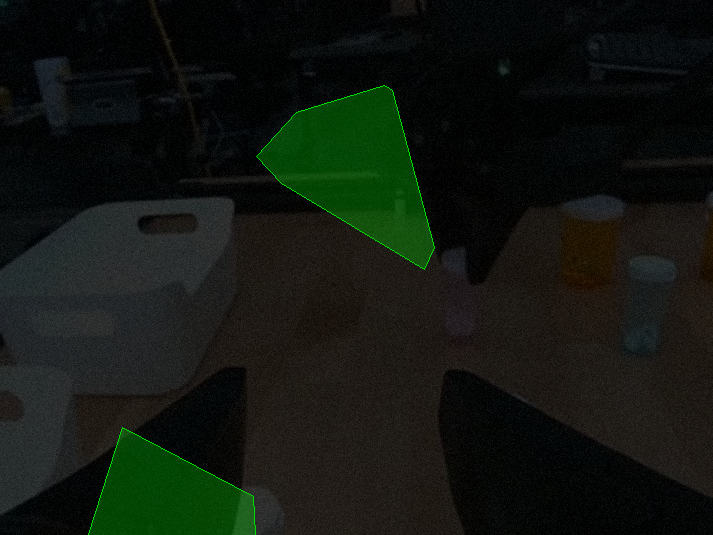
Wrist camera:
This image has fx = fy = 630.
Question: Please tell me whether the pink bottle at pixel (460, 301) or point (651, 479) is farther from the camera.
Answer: the pink bottle at pixel (460, 301)

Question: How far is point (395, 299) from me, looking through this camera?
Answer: 54.5 centimeters

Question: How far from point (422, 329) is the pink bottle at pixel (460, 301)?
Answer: 4.6 centimeters

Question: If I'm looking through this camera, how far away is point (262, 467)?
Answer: 35.2 centimeters

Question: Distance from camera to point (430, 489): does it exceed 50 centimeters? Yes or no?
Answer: no

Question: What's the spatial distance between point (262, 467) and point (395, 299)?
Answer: 22.8 centimeters

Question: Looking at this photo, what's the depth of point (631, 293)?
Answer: 43.2 centimeters

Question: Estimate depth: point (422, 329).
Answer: 49.5 centimeters

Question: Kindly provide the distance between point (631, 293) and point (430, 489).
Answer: 19.7 centimeters

